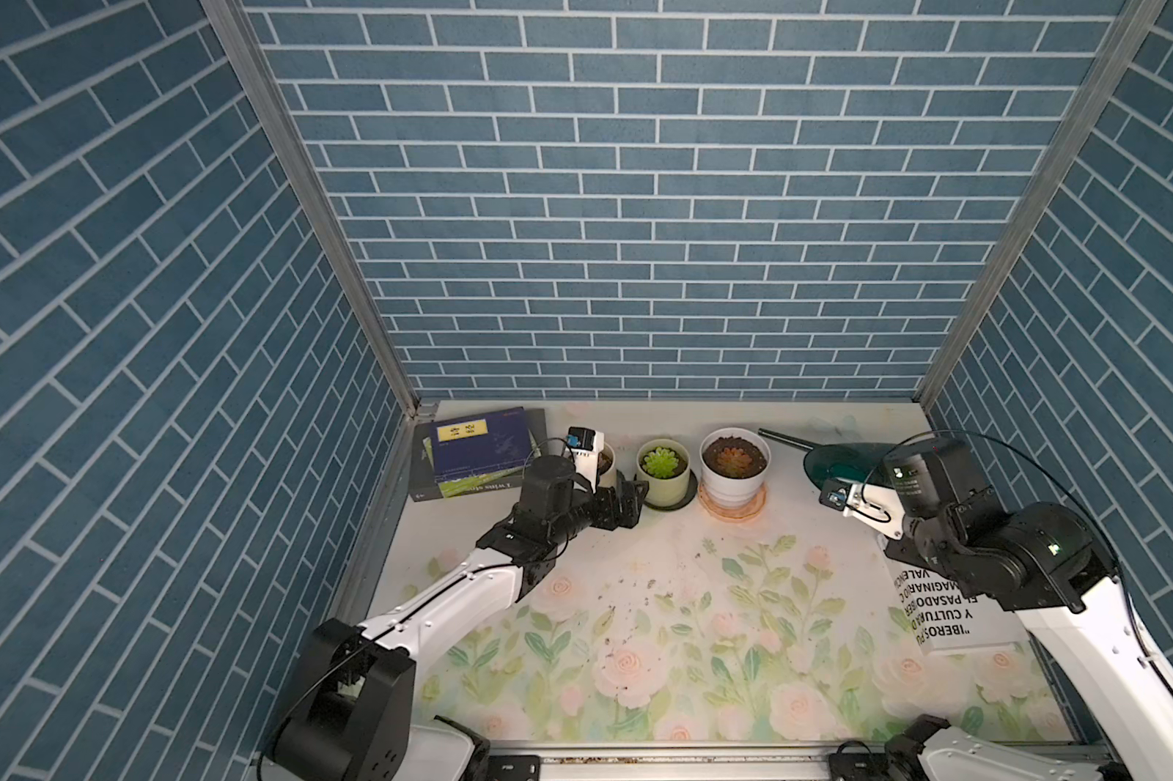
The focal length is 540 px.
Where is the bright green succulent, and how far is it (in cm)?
(661, 461), 100.7 cm
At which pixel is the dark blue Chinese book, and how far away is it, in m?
(466, 446), 1.050 m
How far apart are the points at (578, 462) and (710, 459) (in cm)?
33.2
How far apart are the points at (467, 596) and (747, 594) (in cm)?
54.8
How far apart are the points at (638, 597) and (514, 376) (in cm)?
58.3
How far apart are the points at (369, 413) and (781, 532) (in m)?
0.86
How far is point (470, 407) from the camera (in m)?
1.22
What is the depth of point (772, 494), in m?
1.07
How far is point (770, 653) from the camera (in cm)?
87.4
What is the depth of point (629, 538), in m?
1.01
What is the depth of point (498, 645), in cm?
88.2
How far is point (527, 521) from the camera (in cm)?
66.4
